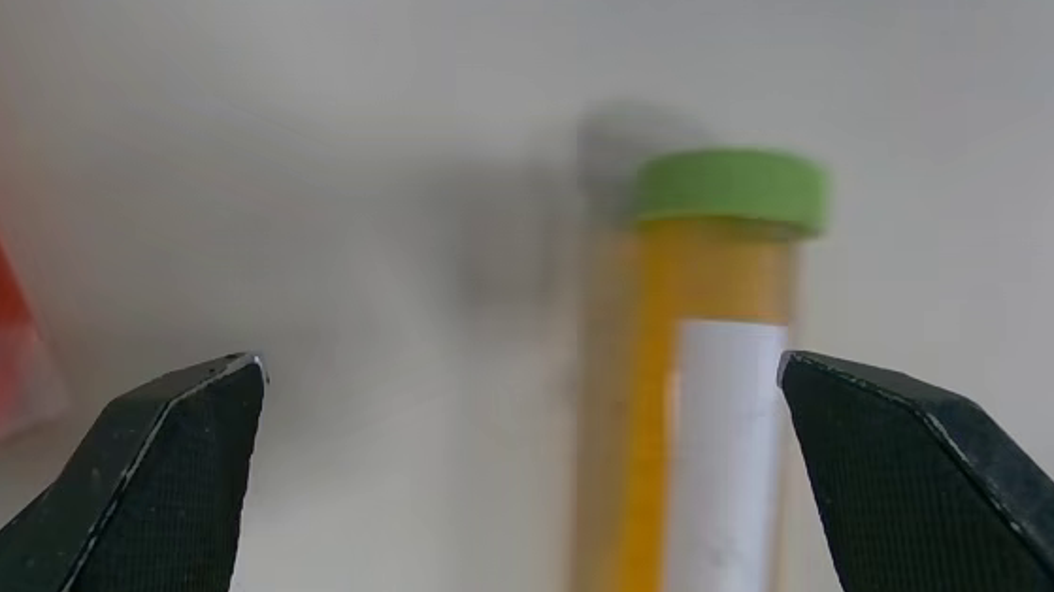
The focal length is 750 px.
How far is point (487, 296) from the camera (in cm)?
14.4
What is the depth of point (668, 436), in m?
0.131
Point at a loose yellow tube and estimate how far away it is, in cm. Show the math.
Position in the image: (696, 462)
Opposite edges: (627, 451), (778, 461)
Size in the image = √((778 - 627)² + (461 - 451)²) = 151 px
Actual size ≈ 2.6 cm
Depth = focal length × actual size / size in the image = 750 × 2.6 / 151 = 12.9 cm
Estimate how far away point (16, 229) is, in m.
0.127
